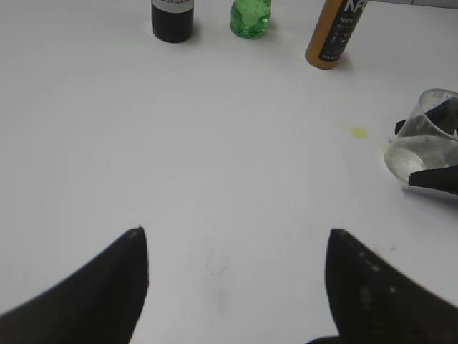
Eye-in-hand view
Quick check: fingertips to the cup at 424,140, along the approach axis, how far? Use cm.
24.1 centimetres more.

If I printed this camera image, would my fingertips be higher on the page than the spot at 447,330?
Yes.

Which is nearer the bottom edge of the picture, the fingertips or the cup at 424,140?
The fingertips are nearer the bottom of the picture than the cup at 424,140.

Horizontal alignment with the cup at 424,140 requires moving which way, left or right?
My answer: right.

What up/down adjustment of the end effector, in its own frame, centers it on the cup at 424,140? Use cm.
Move the gripper 3.3 centimetres down.

